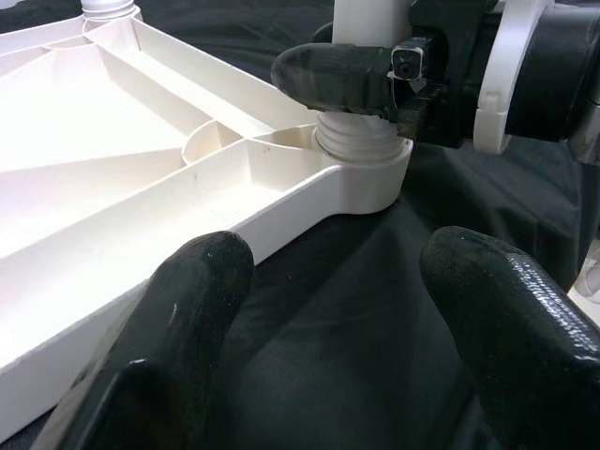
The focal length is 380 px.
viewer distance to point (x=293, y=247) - 191 millimeters.
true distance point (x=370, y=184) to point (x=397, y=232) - 28 millimeters.
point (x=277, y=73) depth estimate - 171 millimeters.
